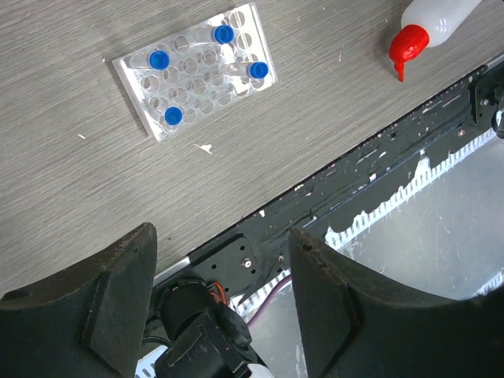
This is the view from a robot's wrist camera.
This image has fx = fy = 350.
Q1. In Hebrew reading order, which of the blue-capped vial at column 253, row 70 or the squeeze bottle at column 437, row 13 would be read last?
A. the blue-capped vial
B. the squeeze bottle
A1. A

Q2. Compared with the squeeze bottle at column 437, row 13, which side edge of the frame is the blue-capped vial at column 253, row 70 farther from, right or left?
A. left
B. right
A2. B

